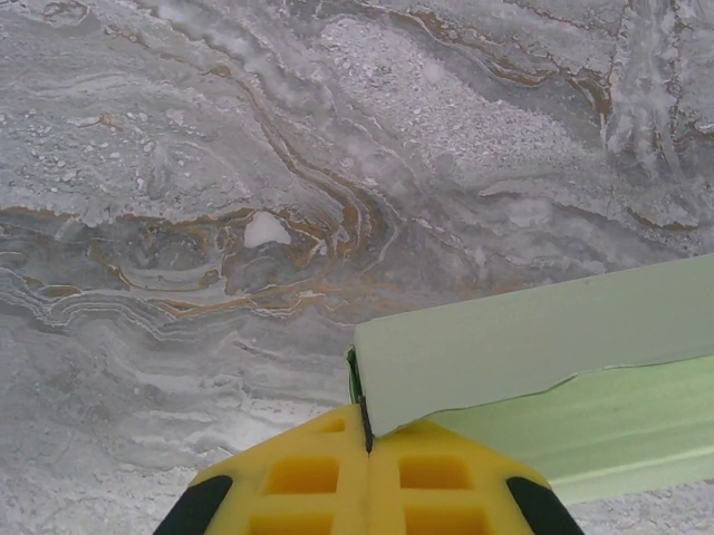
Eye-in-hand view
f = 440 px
From the lens, the spot at pixel (x=221, y=93) is about 224 mm away.
Comparing the spot at pixel (x=187, y=177) with the paper box at (x=536, y=346), the object at greater depth is the spot at pixel (x=187, y=177).
The spot at pixel (x=21, y=401) appears at a camera distance of 182 mm.
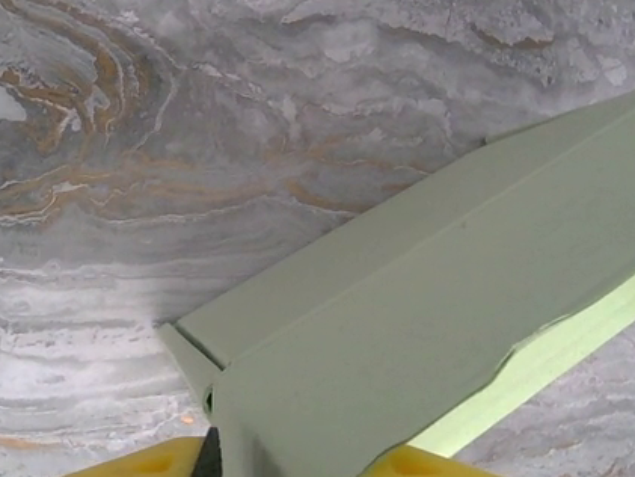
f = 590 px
From the lens, the box at (x=493, y=260) is about 109 mm away.
Comparing the spot at pixel (x=98, y=5) with the spot at pixel (x=545, y=2), the object at greater depth is the spot at pixel (x=545, y=2).
The spot at pixel (x=228, y=246) appears at a camera distance of 214 mm.
